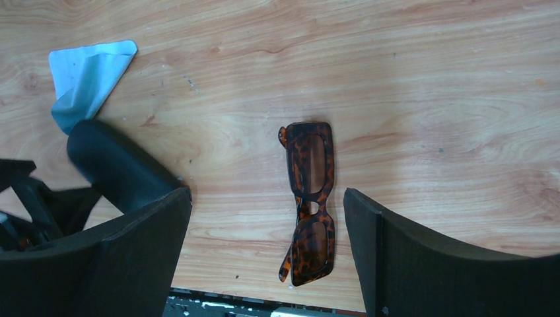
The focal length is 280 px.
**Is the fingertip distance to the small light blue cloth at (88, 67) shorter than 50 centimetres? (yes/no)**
yes

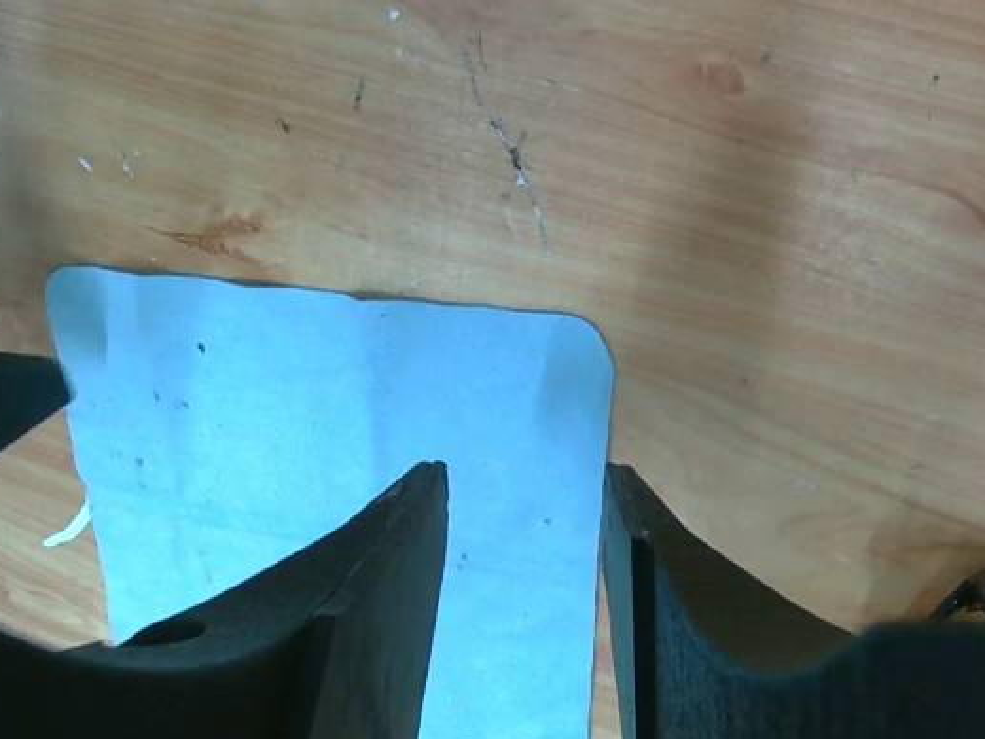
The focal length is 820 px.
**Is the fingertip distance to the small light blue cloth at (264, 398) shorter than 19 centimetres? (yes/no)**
yes

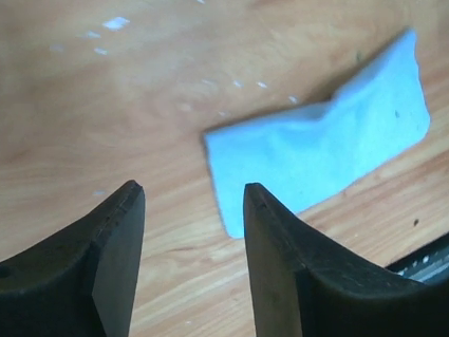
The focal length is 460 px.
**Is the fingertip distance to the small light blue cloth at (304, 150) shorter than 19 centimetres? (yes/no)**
yes

